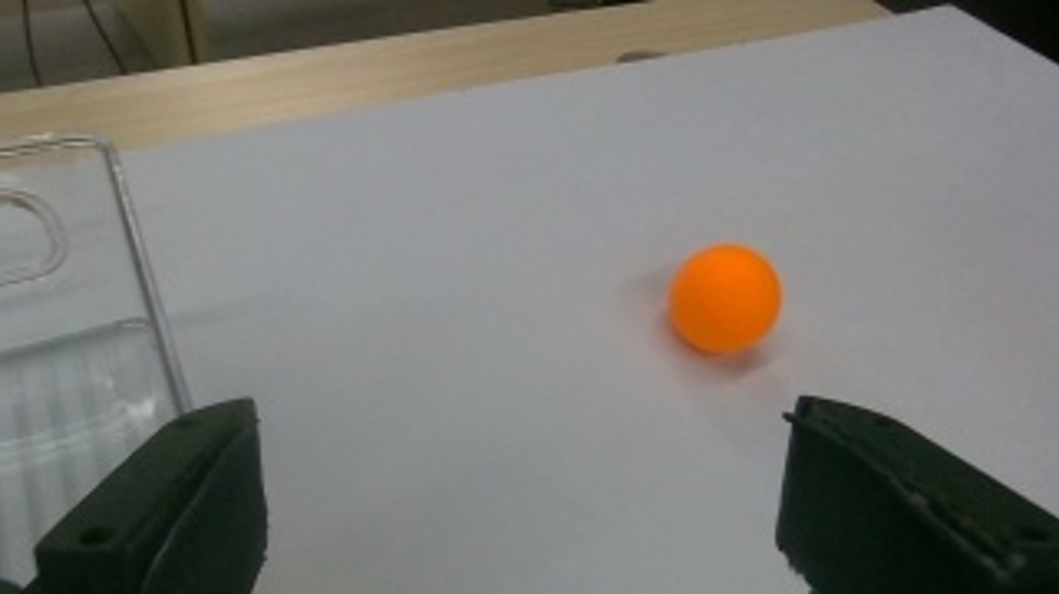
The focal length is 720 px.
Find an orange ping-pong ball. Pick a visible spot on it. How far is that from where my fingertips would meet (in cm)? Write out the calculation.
Where the fingertips would meet: at (513, 443), depth ≈ 11.4 cm
Orange ping-pong ball: at (727, 288), depth ≈ 25.2 cm
Ahead = object depth - fingertip depth = 25.2 - 11.4 = 13.8 cm
Right of the fingertips ≈ 8.7 cm
Down from the fingertips ≈ -4.5 cm
Distance = √(ahead² + right² + down²) = √(13.8² + 8.7² + (-4.5)²) = 16.9 cm
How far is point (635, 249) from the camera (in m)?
0.310
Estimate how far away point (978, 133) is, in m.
0.403
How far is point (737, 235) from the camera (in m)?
0.324
